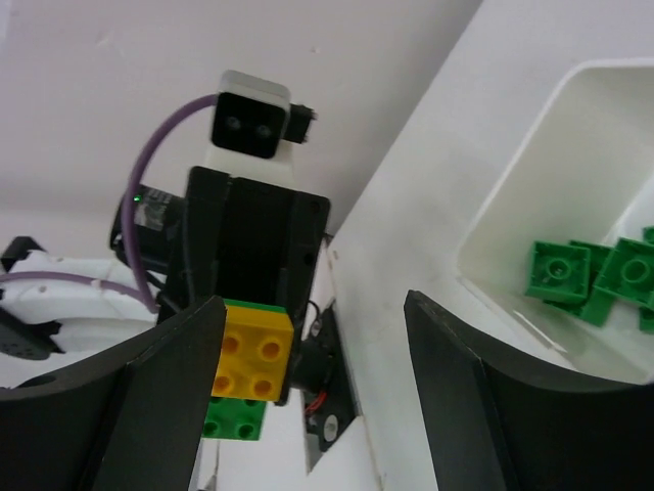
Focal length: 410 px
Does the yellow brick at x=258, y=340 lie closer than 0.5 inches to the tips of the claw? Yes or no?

No.

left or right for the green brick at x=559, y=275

Right.

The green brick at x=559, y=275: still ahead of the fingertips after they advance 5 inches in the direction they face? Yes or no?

No.

